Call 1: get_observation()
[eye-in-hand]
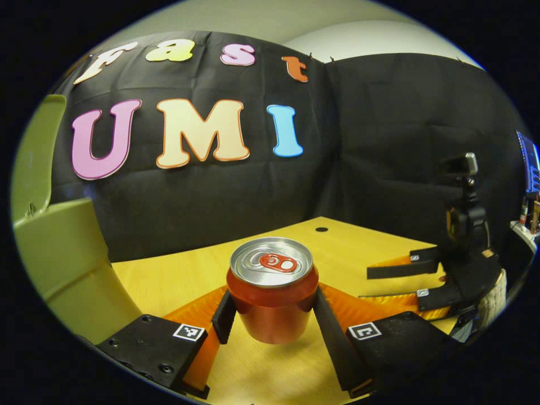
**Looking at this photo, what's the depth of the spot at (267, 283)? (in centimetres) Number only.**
9.0

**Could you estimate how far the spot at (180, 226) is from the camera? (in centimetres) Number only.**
58.1

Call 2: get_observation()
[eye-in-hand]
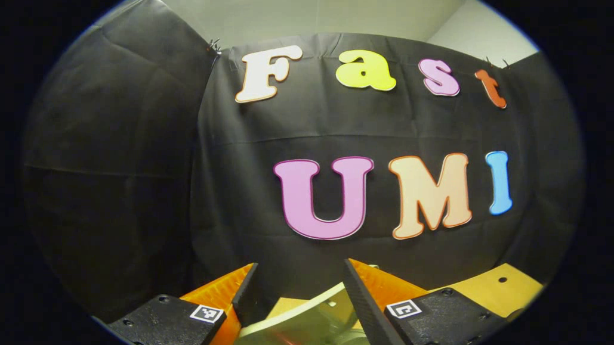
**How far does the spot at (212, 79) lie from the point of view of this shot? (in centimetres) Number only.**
71.3

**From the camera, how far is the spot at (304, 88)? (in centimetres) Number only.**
62.6

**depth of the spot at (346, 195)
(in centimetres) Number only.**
56.2

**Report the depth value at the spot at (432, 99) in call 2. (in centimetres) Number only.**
56.4

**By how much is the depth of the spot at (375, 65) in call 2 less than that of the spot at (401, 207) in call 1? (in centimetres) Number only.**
12.4

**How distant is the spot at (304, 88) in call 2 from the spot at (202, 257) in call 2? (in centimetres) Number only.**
82.0

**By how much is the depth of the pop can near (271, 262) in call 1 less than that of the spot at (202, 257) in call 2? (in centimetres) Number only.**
48.8

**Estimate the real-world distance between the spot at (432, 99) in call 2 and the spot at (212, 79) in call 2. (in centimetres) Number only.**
94.4

